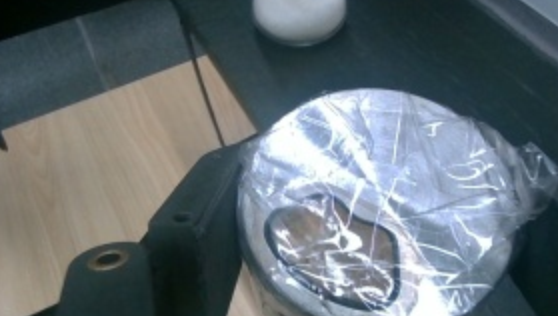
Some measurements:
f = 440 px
[request] Compared with the spot at pixel (31,189), is the spot at pixel (213,307) closer to the camera?
[reply] Yes.
[request] Give me the depth of the spot at pixel (339,151).
[reply] About 9.2 cm.
[request] Need depth of the spot at pixel (385,291) from the camera.
[reply] About 7.7 cm.
[request] the camera and the spot at pixel (377,245) less than 4 cm apart?
[reply] No.
[request] Kindly provide the distance between the spot at pixel (339,151) and the spot at pixel (245,315).
[reply] About 39.5 cm.
[request] what depth is the spot at pixel (245,315) at
[reply] About 45.0 cm.
